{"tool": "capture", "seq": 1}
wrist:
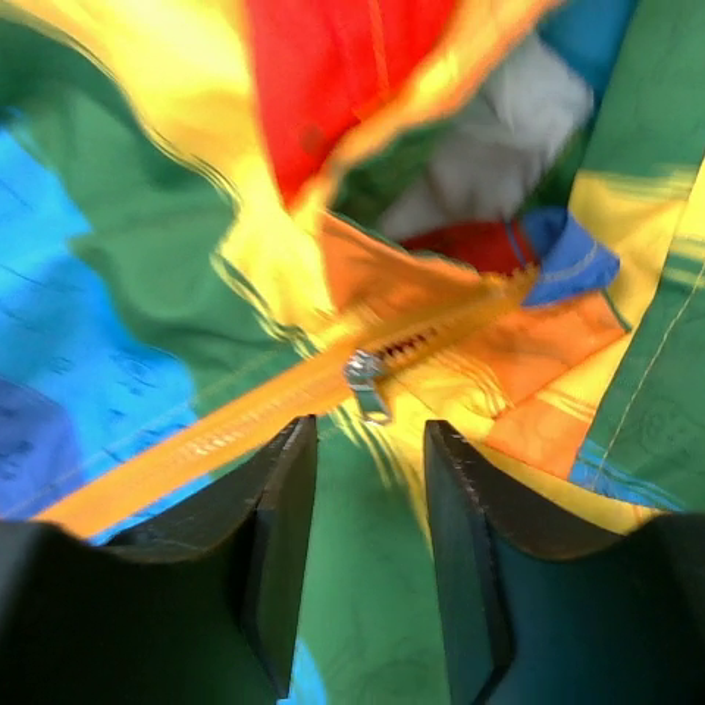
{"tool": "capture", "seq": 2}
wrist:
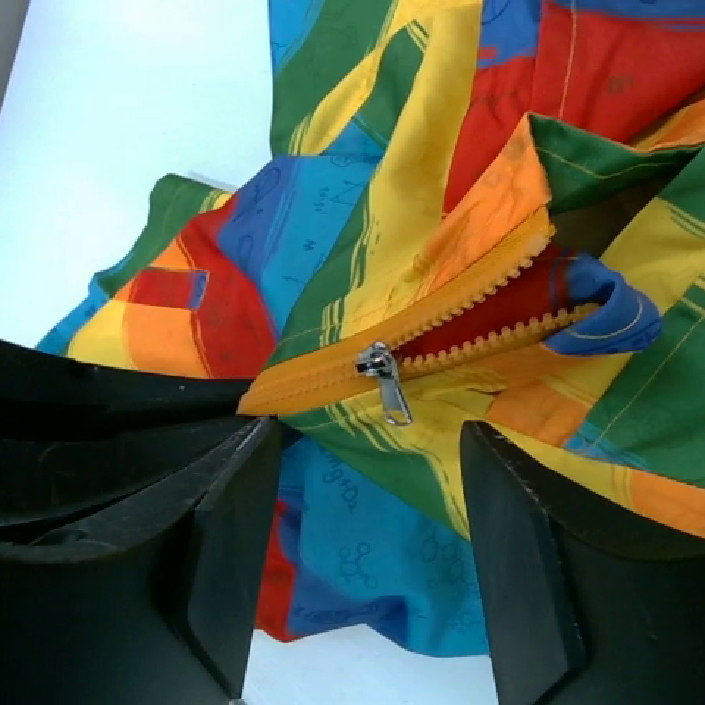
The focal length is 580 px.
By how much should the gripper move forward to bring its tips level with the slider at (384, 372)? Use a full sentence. The axial distance from the jaws to the slider at (384, 372) is 15 mm.
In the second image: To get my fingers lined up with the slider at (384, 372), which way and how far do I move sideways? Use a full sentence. The horizontal offset in the image from the tool tip to the slider at (384, 372) is 4 mm right.
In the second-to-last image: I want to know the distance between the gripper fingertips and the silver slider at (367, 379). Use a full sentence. The gap from the gripper tips to the silver slider at (367, 379) is around 16 mm.
